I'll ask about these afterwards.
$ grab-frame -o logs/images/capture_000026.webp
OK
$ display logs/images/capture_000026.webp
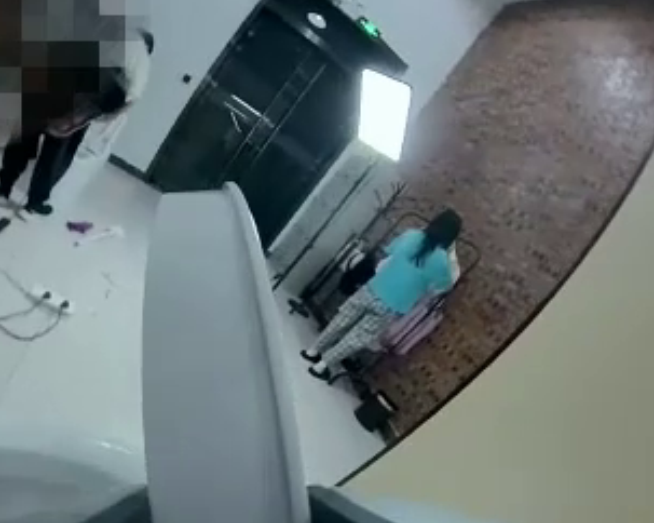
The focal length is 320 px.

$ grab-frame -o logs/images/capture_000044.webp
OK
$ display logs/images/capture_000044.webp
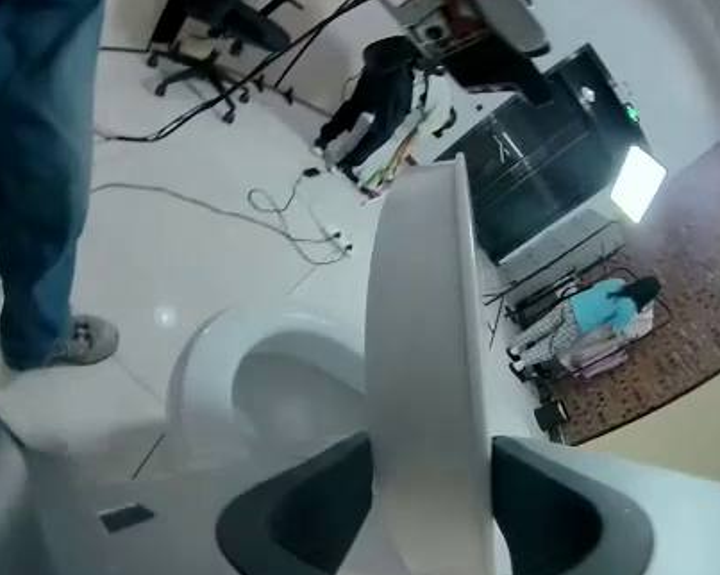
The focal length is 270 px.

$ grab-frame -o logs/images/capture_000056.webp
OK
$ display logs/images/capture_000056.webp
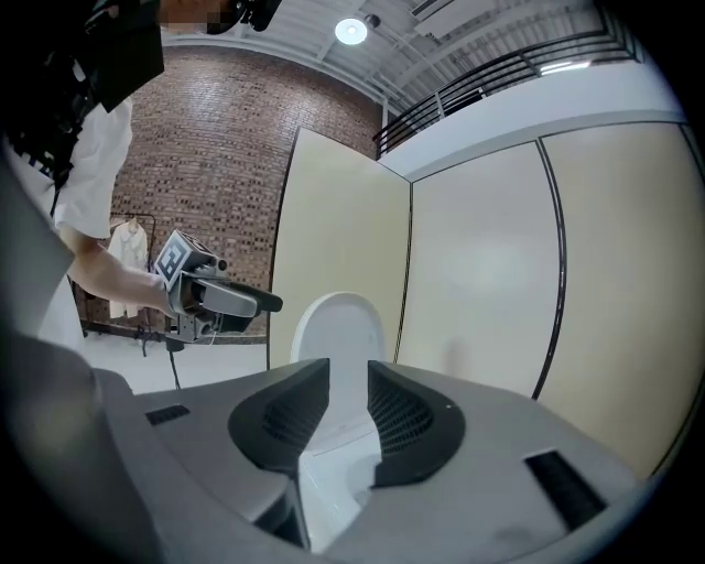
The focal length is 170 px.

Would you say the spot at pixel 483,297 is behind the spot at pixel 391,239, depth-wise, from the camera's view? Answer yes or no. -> No
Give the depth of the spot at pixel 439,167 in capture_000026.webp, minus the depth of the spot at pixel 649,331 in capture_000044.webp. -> 2.05 meters
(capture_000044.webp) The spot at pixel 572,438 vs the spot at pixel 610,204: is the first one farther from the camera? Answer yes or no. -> No
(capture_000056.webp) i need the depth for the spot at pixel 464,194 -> 0.77 meters
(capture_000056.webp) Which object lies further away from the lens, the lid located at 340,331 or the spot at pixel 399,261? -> The spot at pixel 399,261
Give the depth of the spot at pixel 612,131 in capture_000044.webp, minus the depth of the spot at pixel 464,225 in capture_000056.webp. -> 1.68 meters
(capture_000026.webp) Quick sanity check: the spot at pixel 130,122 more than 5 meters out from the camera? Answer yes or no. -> No
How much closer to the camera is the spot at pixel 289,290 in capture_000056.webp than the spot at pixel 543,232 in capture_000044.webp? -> 2.78 meters
